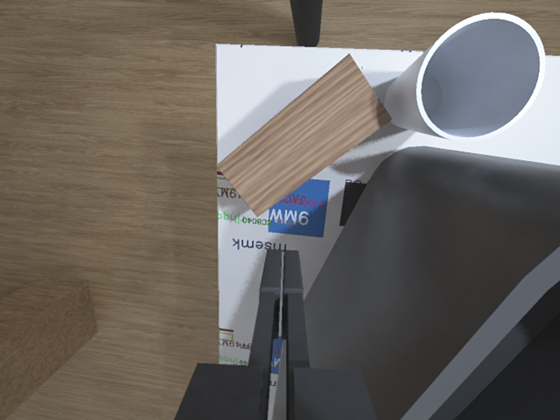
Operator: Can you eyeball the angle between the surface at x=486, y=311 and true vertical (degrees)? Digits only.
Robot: 1
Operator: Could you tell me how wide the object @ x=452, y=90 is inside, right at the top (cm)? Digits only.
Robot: 6.4
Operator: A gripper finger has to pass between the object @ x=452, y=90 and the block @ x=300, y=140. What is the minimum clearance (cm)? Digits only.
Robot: 1.0
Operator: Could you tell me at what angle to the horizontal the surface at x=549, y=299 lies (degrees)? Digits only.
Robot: 0
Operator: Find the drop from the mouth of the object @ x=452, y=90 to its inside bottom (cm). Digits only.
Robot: 10.0
